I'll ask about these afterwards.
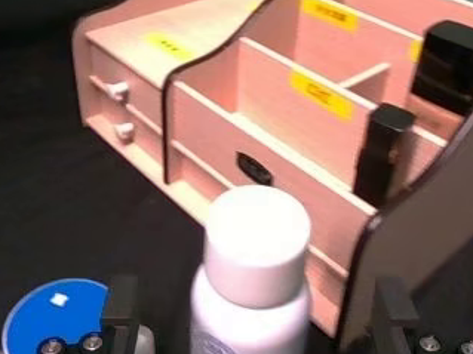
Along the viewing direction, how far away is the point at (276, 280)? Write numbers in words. Nineteen centimetres
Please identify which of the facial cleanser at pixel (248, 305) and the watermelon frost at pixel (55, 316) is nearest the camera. The facial cleanser
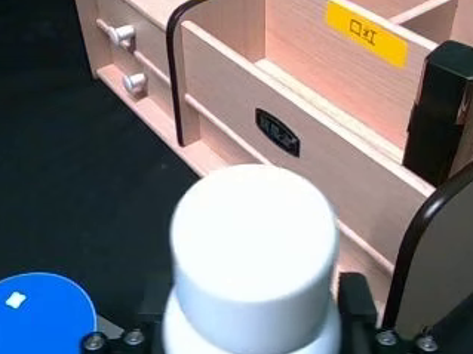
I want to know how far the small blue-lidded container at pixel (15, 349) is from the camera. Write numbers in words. Twenty-one centimetres
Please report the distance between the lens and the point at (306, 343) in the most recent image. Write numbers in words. Thirteen centimetres
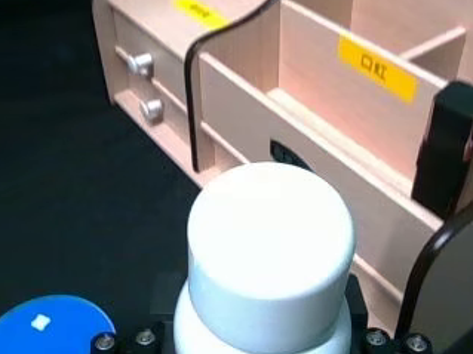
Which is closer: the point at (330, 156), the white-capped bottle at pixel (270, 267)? The white-capped bottle at pixel (270, 267)
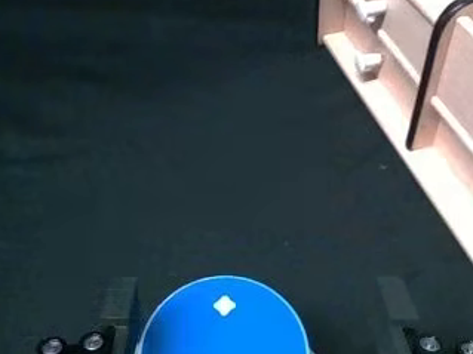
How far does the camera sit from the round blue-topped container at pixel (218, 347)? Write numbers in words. Nineteen centimetres
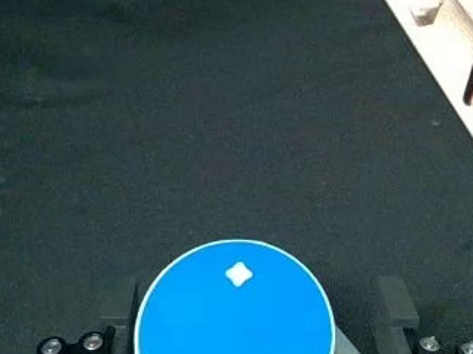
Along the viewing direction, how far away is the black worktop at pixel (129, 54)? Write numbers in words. Thirty-one centimetres
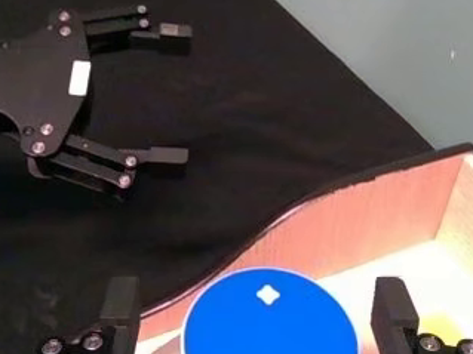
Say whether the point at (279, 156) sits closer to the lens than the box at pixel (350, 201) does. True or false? False
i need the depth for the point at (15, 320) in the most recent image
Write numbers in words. Thirty-four centimetres
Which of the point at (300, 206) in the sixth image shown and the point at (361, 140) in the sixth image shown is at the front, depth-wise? The point at (300, 206) in the sixth image shown
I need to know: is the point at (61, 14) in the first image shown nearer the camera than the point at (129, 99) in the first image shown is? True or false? False
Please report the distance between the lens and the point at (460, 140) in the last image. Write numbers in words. Forty-five centimetres
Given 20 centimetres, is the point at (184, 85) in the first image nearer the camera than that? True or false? False
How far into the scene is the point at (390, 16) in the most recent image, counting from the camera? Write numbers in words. Forty-nine centimetres
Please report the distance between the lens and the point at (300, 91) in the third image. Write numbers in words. Thirty-four centimetres
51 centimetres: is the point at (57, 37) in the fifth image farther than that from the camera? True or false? False
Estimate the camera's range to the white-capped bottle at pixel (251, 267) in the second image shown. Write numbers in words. Eleven centimetres
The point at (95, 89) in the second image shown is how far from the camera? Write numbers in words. Forty-one centimetres
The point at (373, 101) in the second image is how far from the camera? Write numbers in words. Twenty-nine centimetres
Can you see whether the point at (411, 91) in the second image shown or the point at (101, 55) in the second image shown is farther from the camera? The point at (101, 55) in the second image shown
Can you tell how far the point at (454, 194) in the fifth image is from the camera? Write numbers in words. Twenty-five centimetres
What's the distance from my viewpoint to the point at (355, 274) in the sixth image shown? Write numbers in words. Twenty-seven centimetres
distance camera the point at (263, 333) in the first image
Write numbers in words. Twenty centimetres
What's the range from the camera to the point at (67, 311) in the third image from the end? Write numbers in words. Twenty-six centimetres
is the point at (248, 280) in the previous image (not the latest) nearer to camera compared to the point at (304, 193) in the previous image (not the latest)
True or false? True
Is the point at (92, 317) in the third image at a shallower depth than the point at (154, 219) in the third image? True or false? True
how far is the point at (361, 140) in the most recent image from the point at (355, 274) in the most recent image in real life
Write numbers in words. Twenty-three centimetres
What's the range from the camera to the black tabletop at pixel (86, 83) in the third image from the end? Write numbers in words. Thirty-six centimetres
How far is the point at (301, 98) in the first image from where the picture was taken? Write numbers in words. Thirty-seven centimetres
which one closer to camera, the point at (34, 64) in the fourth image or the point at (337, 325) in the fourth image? The point at (337, 325) in the fourth image
